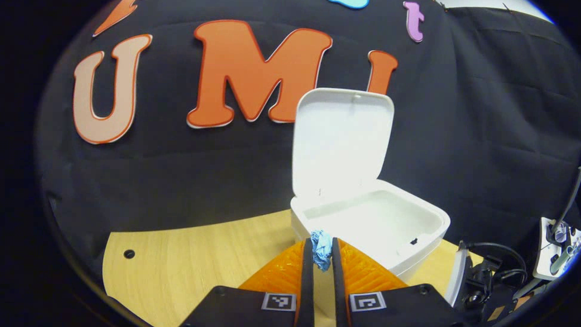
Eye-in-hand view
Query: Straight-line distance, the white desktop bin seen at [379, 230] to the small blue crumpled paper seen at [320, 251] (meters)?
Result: 0.292
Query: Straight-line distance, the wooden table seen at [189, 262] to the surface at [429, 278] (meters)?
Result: 0.680
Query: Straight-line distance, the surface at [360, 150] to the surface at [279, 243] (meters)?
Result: 0.428
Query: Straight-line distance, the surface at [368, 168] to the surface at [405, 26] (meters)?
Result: 0.735
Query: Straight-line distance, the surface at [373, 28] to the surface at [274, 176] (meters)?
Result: 0.661
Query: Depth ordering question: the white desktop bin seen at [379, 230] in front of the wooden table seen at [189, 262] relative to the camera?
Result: yes
